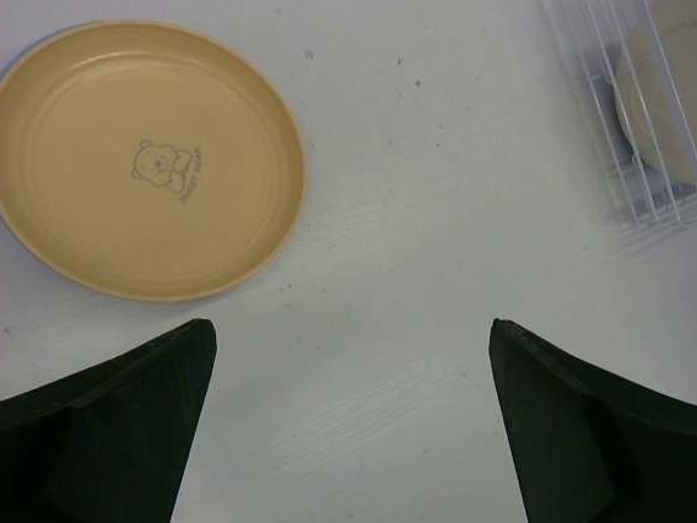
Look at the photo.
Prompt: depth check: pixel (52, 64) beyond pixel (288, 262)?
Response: no

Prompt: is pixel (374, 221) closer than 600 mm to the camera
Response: yes

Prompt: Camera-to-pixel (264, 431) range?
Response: 385 mm

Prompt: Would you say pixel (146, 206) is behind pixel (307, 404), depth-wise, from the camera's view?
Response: no

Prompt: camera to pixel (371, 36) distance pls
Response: 460 mm

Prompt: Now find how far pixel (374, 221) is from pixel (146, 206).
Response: 191 mm

